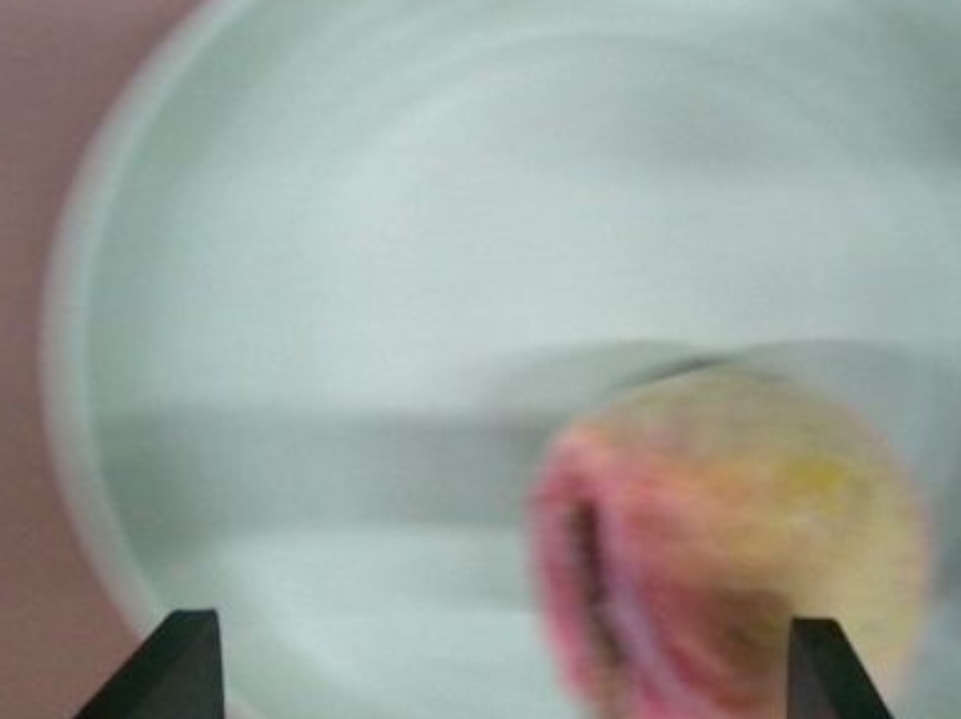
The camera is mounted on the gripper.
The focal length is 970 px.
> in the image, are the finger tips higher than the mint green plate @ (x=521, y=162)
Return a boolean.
False.
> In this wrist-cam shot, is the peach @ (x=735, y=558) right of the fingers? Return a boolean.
true
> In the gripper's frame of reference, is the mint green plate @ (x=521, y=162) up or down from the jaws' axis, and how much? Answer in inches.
Shift 3.2in up.
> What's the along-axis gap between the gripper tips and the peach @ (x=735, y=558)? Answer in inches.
0.8in ahead.
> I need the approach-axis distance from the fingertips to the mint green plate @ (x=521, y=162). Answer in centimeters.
Looks like 5.4cm.
